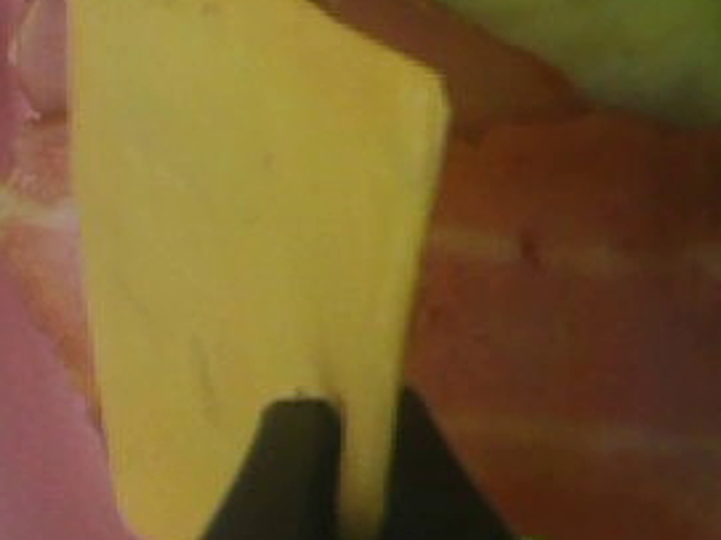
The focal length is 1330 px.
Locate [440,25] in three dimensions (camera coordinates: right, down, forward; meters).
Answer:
(0.009, -0.027, 0.143)

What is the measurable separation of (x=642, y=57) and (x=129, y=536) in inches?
4.77

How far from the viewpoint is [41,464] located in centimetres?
20.9

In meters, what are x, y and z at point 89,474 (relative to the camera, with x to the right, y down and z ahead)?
(-0.043, 0.032, 0.212)

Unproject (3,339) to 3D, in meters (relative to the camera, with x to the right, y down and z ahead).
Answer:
(-0.055, 0.011, 0.207)

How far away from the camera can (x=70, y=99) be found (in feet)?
0.494

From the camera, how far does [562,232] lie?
13.7 cm

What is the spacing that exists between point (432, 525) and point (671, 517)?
0.049 meters

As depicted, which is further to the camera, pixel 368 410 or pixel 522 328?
pixel 522 328

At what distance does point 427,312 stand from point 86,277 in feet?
0.139

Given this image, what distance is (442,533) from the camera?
0.093 metres

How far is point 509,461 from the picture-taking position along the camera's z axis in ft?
0.475

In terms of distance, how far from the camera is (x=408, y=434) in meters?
0.108

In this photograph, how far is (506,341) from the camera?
0.143 metres

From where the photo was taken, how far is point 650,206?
132mm

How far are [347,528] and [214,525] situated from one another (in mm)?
13

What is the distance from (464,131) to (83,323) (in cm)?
6.0

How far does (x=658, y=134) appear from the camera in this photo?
0.432 feet
